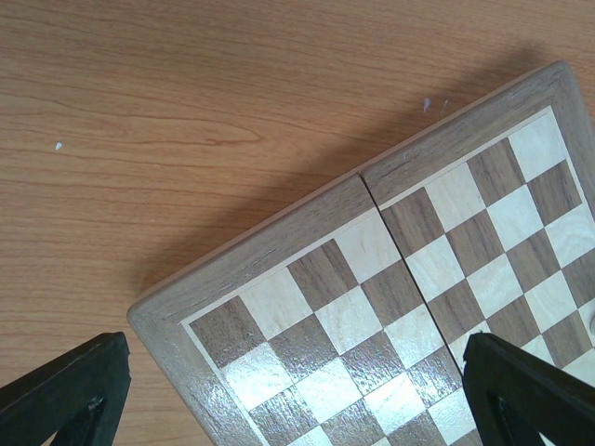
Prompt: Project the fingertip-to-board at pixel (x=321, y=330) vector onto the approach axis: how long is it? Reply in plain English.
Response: 87 millimeters or so.

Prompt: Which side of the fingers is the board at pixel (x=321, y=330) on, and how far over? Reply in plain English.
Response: Should be 14 millimeters to the right.

